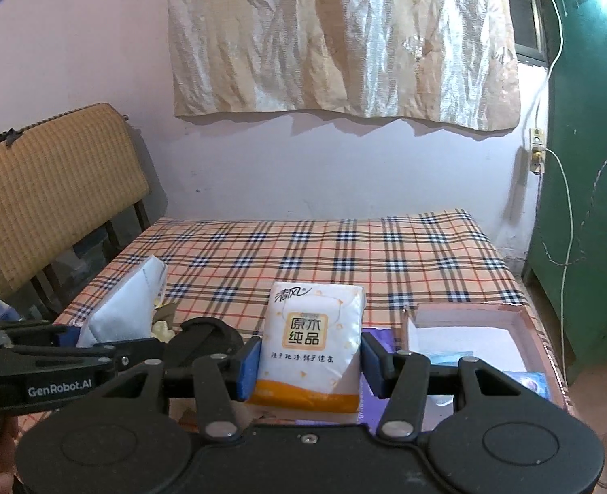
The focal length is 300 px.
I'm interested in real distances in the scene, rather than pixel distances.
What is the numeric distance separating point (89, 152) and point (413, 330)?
1136mm

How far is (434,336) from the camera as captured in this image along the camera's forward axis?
37.2 centimetres

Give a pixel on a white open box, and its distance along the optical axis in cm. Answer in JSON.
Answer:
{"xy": [470, 334], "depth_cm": 36.3}

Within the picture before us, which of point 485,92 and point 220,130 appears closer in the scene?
point 485,92

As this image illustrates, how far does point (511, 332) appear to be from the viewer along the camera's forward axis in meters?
0.348

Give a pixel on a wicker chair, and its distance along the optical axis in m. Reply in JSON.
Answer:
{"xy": [57, 196], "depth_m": 0.746}

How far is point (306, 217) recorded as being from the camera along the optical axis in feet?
4.003

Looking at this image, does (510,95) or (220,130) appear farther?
(220,130)

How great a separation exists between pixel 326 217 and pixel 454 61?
2.567 ft

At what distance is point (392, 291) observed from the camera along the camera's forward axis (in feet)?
1.560

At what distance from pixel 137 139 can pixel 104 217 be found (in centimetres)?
46.8

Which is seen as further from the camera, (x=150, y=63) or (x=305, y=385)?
(x=150, y=63)

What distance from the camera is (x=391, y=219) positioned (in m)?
0.691

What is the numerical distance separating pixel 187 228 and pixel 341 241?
0.414m

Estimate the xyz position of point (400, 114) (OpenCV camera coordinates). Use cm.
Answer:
(32.9, -45.9, 93.3)

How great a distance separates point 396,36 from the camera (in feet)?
2.599

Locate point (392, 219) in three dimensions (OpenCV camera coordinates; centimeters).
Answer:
(21.2, -6.8, 69.7)

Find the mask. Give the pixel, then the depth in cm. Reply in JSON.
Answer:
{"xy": [126, 305], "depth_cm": 15.7}

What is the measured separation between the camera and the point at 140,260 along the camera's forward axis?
0.645 meters

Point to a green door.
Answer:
(591, 188)

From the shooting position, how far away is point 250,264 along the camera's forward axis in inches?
23.14
